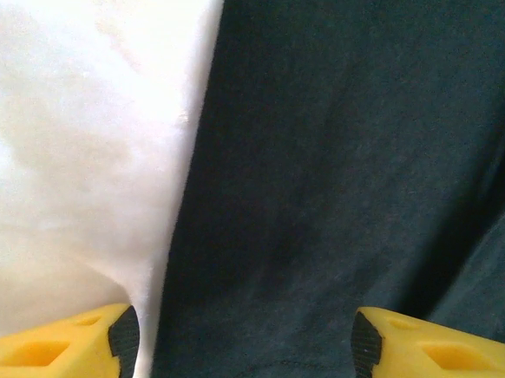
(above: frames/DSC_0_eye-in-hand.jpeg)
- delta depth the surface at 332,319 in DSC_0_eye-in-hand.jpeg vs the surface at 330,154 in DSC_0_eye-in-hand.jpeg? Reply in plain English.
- 2 cm.
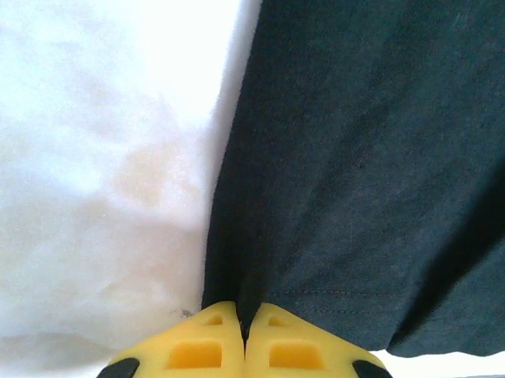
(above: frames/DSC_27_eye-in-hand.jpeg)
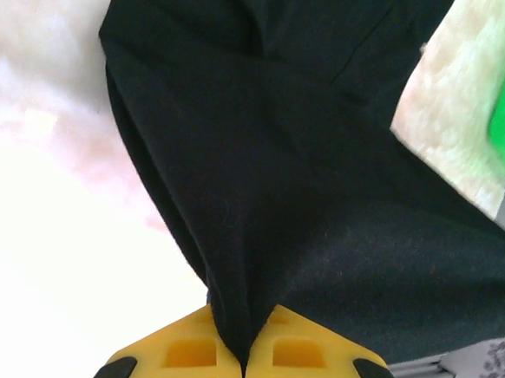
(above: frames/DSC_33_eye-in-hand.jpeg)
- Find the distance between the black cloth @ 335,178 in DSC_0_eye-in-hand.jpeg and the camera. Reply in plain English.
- Somewhere near 11 cm.
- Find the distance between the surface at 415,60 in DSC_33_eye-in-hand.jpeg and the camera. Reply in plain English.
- Looks like 34 cm.
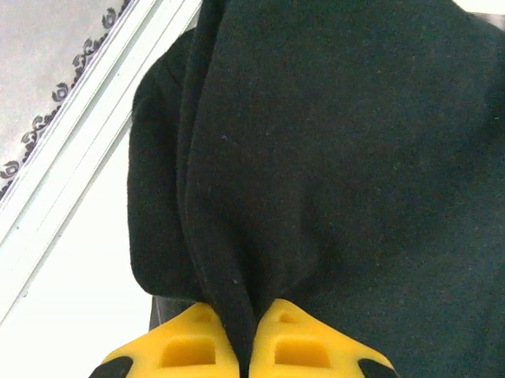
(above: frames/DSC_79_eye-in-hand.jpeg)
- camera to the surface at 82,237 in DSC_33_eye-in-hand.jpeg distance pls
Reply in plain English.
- 19 cm, roughly.
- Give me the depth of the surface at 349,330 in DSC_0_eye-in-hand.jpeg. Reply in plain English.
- Maybe 13 cm.
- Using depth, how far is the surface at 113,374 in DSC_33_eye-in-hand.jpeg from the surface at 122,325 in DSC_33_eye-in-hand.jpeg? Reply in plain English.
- About 18 cm, straight-line.
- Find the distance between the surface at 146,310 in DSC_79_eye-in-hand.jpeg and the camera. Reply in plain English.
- 18 cm from the camera.
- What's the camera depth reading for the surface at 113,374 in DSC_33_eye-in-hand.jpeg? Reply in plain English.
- Roughly 6 cm from the viewpoint.
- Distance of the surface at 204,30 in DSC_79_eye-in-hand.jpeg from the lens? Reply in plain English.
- Its depth is about 9 cm.
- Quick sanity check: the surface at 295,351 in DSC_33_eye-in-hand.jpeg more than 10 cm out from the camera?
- No
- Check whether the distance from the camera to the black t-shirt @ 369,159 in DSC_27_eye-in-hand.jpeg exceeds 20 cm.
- No
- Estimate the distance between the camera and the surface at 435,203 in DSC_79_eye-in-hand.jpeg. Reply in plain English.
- Maybe 18 cm.
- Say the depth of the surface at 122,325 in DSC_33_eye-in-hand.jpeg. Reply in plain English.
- Looks like 22 cm.
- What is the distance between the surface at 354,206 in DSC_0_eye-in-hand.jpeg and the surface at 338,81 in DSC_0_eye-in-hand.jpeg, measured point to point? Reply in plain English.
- I get 4 cm.
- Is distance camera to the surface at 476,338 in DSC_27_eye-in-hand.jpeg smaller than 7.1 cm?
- No
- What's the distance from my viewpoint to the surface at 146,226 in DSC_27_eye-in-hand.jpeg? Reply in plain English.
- Around 8 cm.
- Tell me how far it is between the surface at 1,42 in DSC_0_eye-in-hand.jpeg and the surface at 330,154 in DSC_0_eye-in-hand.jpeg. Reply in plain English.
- I'd say 9 cm.
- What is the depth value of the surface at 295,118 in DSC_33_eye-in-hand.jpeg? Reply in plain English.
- The camera is 28 cm from the surface at 295,118 in DSC_33_eye-in-hand.jpeg.
